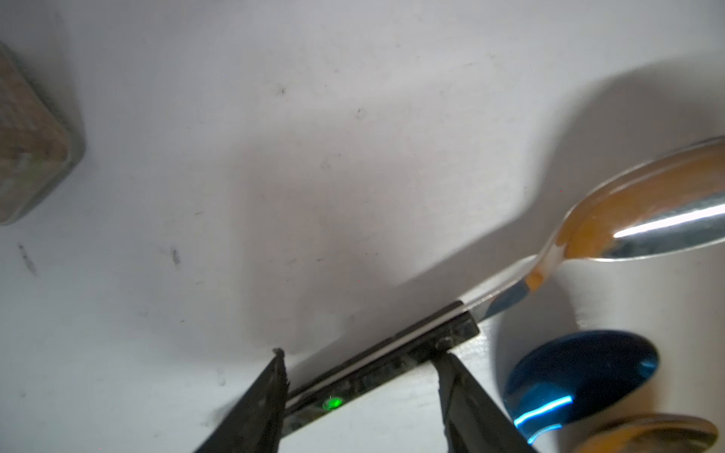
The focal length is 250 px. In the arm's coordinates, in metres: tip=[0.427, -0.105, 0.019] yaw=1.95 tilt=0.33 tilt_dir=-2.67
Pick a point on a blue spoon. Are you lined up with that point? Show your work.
Blue spoon: at (580, 377)
Spot straight below the gripper: (361, 358)
Offset right in the picture ≈ 0.071 m
Offset up in the picture ≈ 0.005 m, after correcting for the viewing angle (in raw pixels, the point is below the landing spot)
Picture right, in the arm's axes = (cos(yaw), sin(yaw)) = (cos(1.95), sin(1.95)) = (-0.370, 0.929)
Picture up, in the arm's axes = (-sin(yaw), cos(yaw)) = (-0.929, -0.370)
Move = offset right × picture right + offset up × picture up = 0.071 × (-0.370, 0.929) + 0.005 × (-0.929, -0.370) = (-0.031, 0.064) m
Target = tip + move = (0.427, -0.105) + (-0.031, 0.064) = (0.396, -0.041) m
Distance to move = √((-0.031)² + 0.064²) = 0.071 m
Lined up (within 0.02 m)? 0.071 ≥ 0.02, so no
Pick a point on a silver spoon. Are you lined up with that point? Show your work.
Silver spoon: at (647, 219)
Spot straight below the gripper: (361, 358)
Offset right in the picture ≈ 0.092 m
Offset up in the picture ≈ 0.052 m
Picture right, in the arm's axes = (cos(yaw), sin(yaw)) = (cos(1.95), sin(1.95)) = (-0.370, 0.929)
Picture up, in the arm's axes = (-sin(yaw), cos(yaw)) = (-0.929, -0.370)
Move = offset right × picture right + offset up × picture up = 0.092 × (-0.370, 0.929) + 0.052 × (-0.929, -0.370) = (-0.082, 0.066) m
Target = tip + move = (0.427, -0.105) + (-0.082, 0.066) = (0.345, -0.039) m
Distance to move = √((-0.082)² + 0.066²) = 0.105 m
Lined up (within 0.02 m)? 0.105 ≥ 0.02, so no
